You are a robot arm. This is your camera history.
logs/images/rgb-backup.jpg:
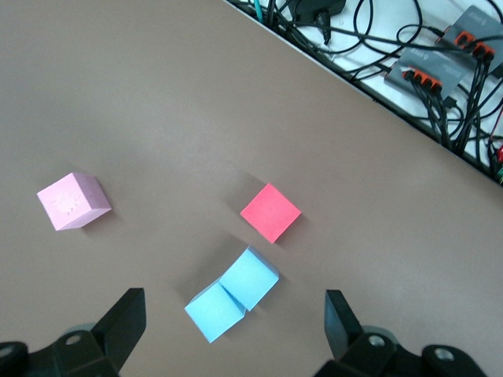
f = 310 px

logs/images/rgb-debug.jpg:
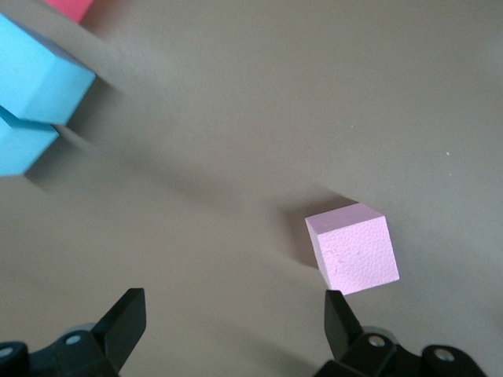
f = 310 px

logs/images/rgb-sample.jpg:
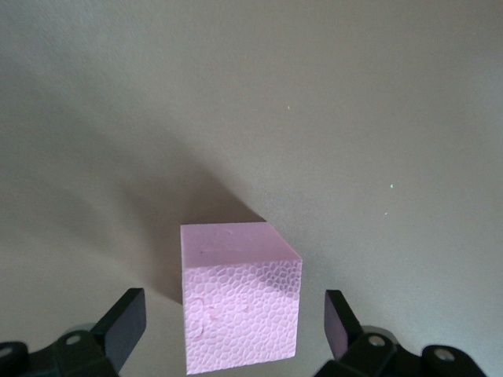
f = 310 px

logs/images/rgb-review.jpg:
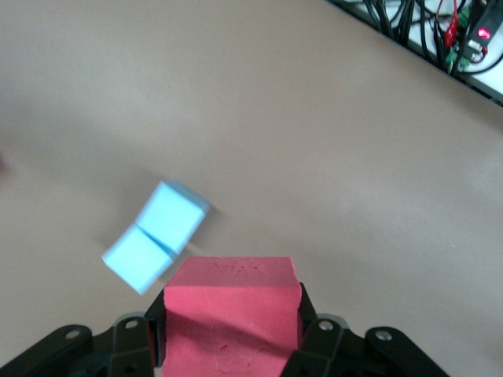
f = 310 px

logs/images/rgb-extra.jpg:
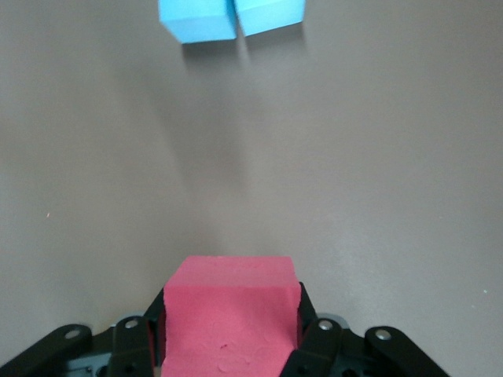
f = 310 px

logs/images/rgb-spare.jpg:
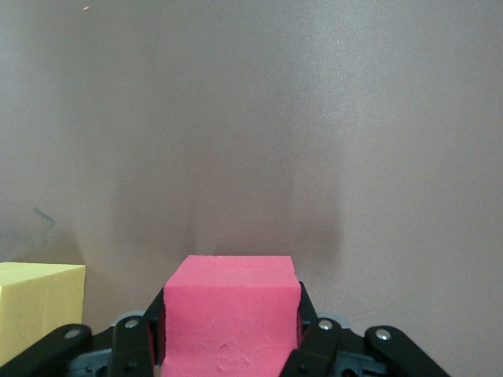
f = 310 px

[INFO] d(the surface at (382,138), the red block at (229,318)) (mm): 140
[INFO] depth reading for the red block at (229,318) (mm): 132
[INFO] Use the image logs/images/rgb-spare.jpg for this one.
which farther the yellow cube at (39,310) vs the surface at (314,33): surface at (314,33)
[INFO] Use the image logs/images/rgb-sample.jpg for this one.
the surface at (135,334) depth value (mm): 139
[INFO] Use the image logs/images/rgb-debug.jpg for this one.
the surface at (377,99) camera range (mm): 298
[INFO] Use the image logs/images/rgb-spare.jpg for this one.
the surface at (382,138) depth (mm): 190
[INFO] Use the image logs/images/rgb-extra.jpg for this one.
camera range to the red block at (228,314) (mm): 131
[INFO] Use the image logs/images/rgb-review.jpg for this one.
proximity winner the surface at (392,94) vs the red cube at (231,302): red cube at (231,302)
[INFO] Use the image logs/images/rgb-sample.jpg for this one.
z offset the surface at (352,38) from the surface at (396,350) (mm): 97
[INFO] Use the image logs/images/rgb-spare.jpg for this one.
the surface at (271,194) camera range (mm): 194
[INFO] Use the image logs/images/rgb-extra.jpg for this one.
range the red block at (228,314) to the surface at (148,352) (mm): 43
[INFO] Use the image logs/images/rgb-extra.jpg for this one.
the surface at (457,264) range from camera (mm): 339
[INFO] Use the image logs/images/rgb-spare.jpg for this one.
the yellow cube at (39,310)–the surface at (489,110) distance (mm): 287
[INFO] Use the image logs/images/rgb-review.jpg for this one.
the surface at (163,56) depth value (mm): 393
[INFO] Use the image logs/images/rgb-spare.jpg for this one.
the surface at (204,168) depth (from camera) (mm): 200
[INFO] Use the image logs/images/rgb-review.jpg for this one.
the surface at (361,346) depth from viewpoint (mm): 108
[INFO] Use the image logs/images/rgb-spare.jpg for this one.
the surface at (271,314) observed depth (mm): 132
